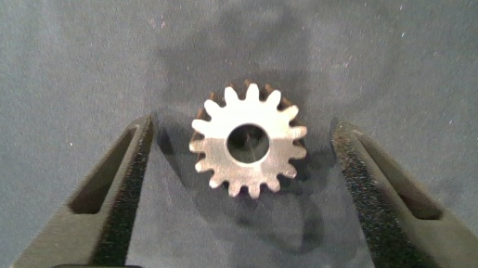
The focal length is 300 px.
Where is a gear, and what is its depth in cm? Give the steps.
Pixel: (248, 146)
Opposite edges: (194, 135), (300, 144)
Size in the image = √((300 - 194)² + (144 - 135)²) = 106 px
True size ≈ 4.1 cm
Depth = focal length · true size / size in the image = 300 · 4.1 / 106 = 11.6 cm
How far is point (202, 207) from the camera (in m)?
0.144
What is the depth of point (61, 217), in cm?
7.4
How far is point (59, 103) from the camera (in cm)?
13.2
